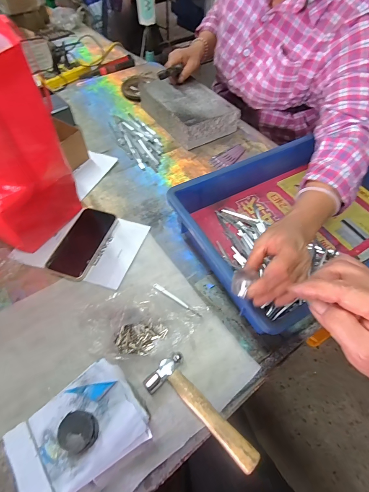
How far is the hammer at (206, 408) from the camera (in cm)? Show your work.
Opposite edges: (160, 362), (249, 475)
True size across the view ~ 18.0 cm
Size in the image = sqrt((249 - 160)**2 + (475 - 362)**2) = 144 px
Focal length ~ 270 px
Depth = focal length * true size / size in the image = 270 * 18.0 / 144 = 33.8 cm
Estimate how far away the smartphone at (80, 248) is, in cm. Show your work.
Opposite edges: (105, 212), (61, 276)
True size across the view ~ 14.4 cm
Size in the image = sqrt((105 - 61)**2 + (276 - 212)**2) = 78 px
Depth = focal length * true size / size in the image = 270 * 14.4 / 78 = 49.8 cm
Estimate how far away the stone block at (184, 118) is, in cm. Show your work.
Opposite edges: (146, 82), (223, 136)
True size across the view ~ 24.7 cm
Size in the image = sqrt((223 - 146)**2 + (136 - 82)**2) = 94 px
Depth = focal length * true size / size in the image = 270 * 24.7 / 94 = 70.9 cm
